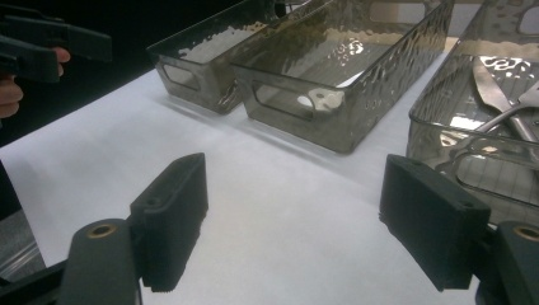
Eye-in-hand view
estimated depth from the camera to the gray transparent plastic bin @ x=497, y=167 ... 171 mm.
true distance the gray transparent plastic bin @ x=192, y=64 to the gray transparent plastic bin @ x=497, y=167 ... 316 mm.
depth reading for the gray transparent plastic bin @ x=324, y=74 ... 399 mm.
